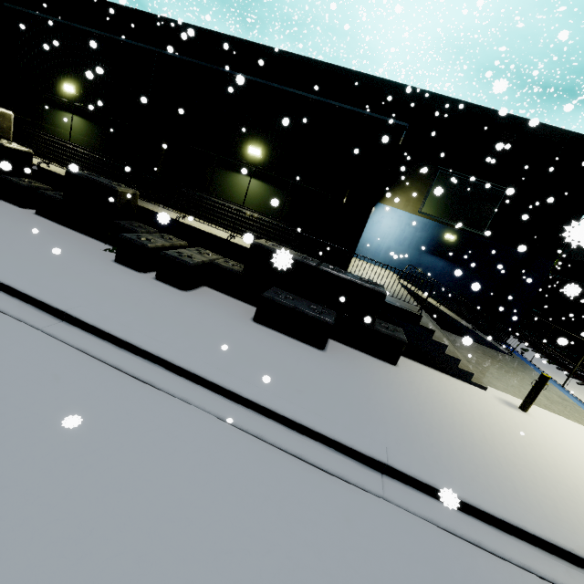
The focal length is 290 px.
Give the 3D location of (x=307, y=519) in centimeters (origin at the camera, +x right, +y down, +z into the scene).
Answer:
(18, 270, 347)

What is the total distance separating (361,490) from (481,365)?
942cm

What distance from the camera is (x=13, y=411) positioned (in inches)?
137

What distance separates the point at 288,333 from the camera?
291 inches

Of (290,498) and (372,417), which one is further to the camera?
(372,417)

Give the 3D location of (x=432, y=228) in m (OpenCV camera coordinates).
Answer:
(8.17, -3.70, 17.03)

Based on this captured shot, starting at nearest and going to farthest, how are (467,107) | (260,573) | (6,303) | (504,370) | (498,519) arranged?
(260,573) → (498,519) → (6,303) → (504,370) → (467,107)

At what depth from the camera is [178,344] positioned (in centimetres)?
545

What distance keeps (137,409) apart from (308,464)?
257 cm

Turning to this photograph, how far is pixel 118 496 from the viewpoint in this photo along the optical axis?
3020 mm

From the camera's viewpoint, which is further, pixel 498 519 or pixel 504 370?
pixel 504 370

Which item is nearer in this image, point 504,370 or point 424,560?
point 424,560

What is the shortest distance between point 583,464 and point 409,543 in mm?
5746

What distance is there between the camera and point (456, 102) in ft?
48.3

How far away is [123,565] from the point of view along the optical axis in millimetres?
2537

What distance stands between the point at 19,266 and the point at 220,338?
4506mm

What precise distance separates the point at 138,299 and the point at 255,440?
4199mm

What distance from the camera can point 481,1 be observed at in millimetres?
4484

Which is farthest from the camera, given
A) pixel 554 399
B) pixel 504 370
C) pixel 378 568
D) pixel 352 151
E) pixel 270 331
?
pixel 504 370

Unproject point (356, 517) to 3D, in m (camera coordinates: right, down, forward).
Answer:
(0.81, 2.86, 3.70)

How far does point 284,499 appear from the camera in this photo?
3604 millimetres

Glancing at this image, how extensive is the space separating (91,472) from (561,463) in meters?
8.55

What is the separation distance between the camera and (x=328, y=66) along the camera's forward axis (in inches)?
618
